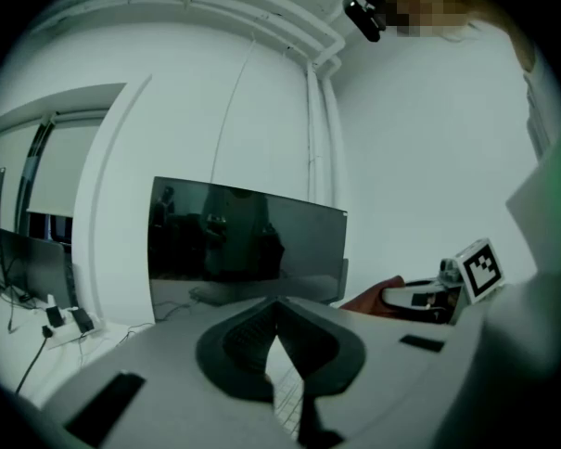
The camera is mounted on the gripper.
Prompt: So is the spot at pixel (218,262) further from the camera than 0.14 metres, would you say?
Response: Yes.

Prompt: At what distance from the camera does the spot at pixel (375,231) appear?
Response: About 0.770 metres.

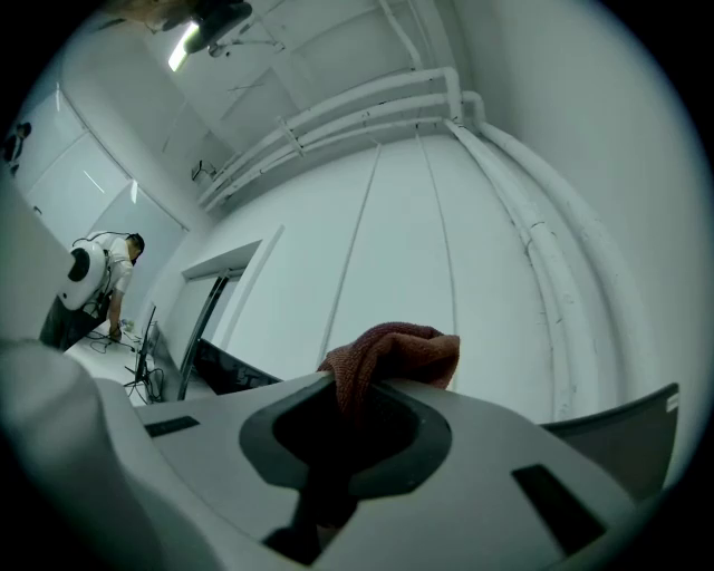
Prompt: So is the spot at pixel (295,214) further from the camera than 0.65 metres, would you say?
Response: Yes.

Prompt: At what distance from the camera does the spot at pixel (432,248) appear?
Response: About 0.443 metres.

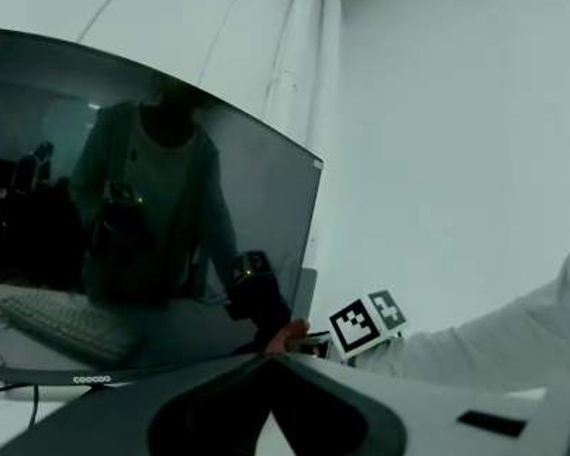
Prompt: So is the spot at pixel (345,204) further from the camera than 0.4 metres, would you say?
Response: Yes.

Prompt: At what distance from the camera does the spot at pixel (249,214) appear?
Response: About 0.286 metres.

